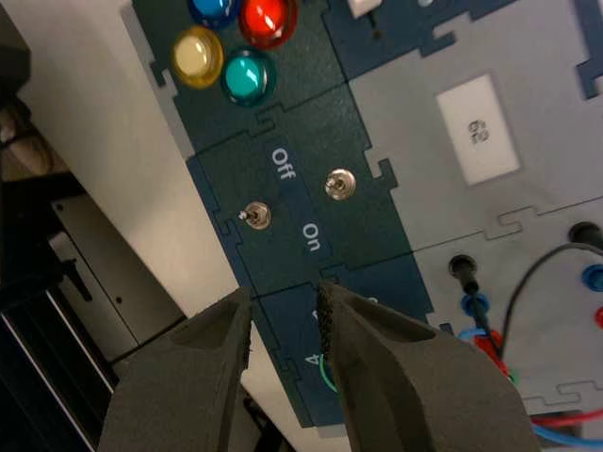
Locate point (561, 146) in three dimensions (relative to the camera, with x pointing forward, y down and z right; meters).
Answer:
(0.203, -0.038, 0.122)

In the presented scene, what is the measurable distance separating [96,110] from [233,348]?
0.346m

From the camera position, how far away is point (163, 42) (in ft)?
0.768

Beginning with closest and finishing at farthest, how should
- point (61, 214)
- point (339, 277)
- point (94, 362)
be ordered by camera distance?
1. point (339, 277)
2. point (94, 362)
3. point (61, 214)

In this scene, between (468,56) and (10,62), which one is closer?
(468,56)

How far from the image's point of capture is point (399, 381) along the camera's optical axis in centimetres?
7.8

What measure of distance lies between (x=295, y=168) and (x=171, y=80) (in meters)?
0.094

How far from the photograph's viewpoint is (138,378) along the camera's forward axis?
71 millimetres

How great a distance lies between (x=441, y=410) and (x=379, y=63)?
0.182m

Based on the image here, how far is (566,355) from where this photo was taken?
0.224 metres

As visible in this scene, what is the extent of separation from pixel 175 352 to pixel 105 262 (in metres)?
0.490

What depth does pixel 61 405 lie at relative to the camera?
1.154ft

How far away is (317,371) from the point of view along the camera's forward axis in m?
0.262

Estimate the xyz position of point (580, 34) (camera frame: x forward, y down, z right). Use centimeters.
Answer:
(19.0, -8.5, 12.2)

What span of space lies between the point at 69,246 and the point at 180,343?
1.544 ft

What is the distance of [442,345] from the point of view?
3.53 inches

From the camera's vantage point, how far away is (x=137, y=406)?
0.067 metres

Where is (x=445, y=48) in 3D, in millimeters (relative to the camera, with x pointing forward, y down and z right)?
(203, -87, 69)

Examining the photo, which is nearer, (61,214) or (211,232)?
(211,232)

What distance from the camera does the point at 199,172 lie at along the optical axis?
250 millimetres

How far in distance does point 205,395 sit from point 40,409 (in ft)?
1.213

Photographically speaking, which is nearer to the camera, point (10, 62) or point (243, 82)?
point (243, 82)

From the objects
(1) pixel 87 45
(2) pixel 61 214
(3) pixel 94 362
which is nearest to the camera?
(1) pixel 87 45
